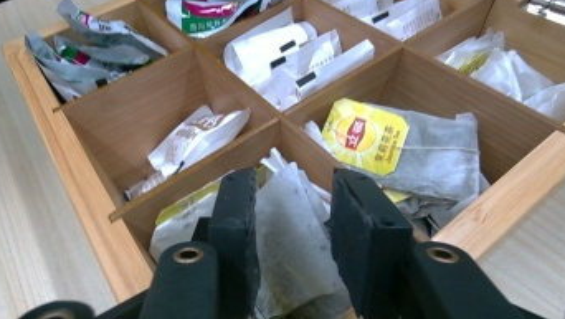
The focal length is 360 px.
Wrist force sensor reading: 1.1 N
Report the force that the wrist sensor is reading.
The wrist force sensor reads 1.1 N.
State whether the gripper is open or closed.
It's open.
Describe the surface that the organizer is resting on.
It is resting on a pale surface with a light wood-grain look.
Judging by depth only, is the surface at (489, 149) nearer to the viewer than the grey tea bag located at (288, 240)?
No
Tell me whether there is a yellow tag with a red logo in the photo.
Yes, there is.
